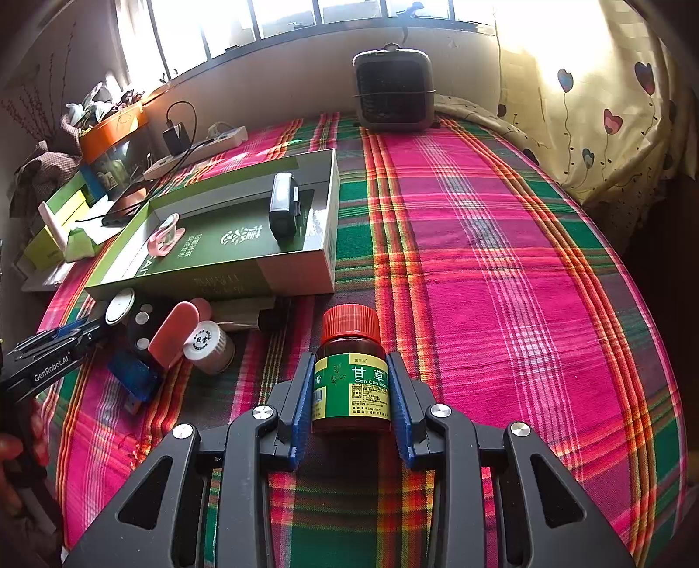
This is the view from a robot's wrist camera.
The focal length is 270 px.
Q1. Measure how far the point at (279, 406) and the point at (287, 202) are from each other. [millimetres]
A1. ~152 millimetres

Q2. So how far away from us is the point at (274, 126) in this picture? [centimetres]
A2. ~47.9 centimetres

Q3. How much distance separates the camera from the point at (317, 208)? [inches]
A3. ~8.8 inches

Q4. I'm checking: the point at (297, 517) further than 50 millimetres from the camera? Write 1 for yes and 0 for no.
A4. 1

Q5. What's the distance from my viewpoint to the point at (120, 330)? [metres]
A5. ~0.173 metres

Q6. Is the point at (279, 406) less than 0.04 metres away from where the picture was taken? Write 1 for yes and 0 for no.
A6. 0

